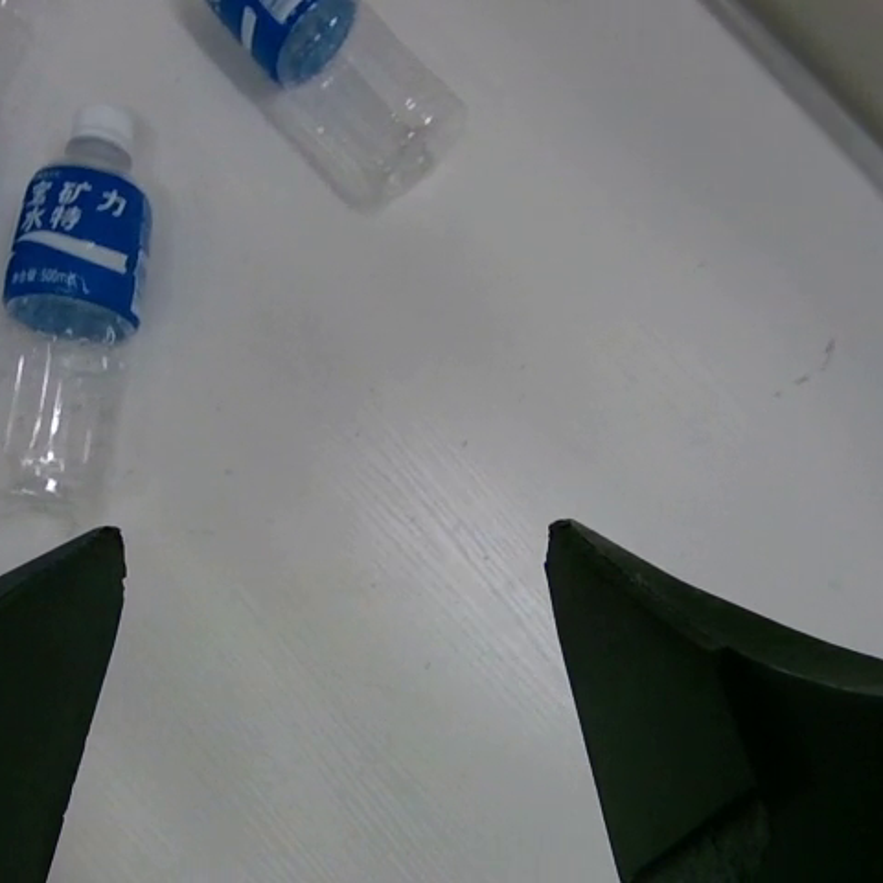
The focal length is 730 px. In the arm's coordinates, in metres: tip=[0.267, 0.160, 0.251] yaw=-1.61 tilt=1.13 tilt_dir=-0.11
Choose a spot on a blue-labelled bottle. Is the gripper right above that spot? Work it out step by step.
Blue-labelled bottle: pixel (354, 100)
Where the gripper would land: (279, 595)
Offset right in the picture ≈ 0.038 m
Offset up in the picture ≈ 0.292 m
Picture right, in the arm's axes = (cos(yaw), sin(yaw)) = (cos(-1.61), sin(-1.61)) = (-0.039, -0.999)
Picture up, in the arm's axes = (-sin(yaw), cos(yaw)) = (0.999, -0.039)
Move = offset right × picture right + offset up × picture up = 0.038 × (-0.039, -0.999) + 0.292 × (0.999, -0.039) = (0.290, -0.049) m
Target = tip + move = (0.267, 0.160) + (0.290, -0.049) = (0.557, 0.111) m
Length of the move = √(0.290² + (-0.049)²) = 0.294 m
Lined up (within 0.02 m)? 0.294 ≥ 0.02, so no
